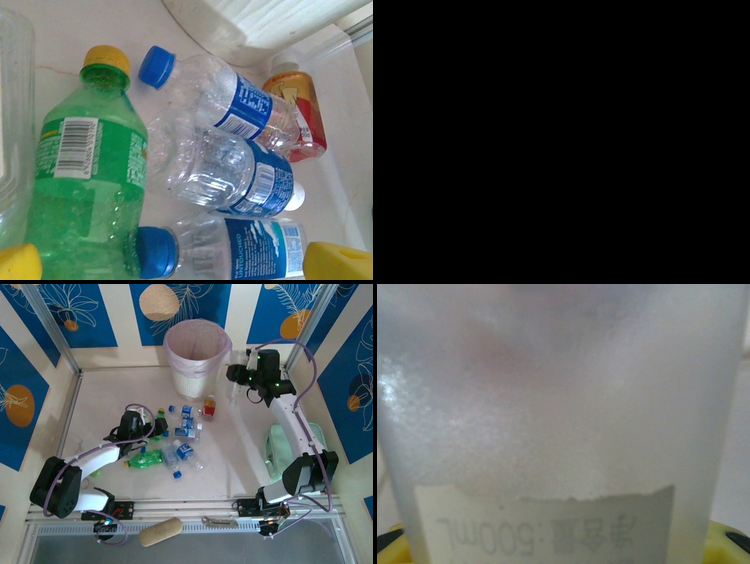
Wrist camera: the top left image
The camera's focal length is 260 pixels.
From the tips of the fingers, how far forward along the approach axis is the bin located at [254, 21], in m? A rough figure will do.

0.21

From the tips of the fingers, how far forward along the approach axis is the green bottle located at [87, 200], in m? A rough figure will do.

0.03

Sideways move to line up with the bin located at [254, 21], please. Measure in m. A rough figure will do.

right 0.08

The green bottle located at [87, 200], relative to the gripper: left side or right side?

left

